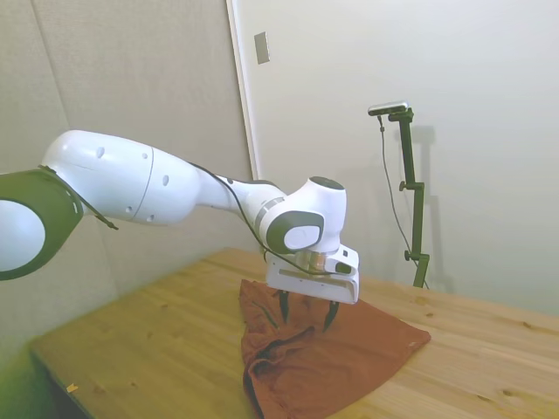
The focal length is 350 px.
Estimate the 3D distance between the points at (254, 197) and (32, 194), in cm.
36.9
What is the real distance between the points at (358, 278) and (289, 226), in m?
0.205
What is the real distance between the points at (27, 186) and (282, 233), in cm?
35.5
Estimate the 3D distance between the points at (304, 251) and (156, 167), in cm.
33.1
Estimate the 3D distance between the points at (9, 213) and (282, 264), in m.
0.481
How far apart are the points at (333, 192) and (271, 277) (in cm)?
23.8
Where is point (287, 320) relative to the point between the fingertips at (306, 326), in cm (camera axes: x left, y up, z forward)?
4.2, 1.6, -0.8
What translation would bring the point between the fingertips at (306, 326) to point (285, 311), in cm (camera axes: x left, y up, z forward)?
4.8, 4.0, -1.6
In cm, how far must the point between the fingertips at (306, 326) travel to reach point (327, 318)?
6.5
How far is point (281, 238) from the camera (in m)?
0.586
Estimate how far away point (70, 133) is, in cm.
42.5
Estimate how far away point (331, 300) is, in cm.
72.9
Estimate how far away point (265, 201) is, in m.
0.631
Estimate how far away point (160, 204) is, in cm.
46.1
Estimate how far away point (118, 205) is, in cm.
44.1
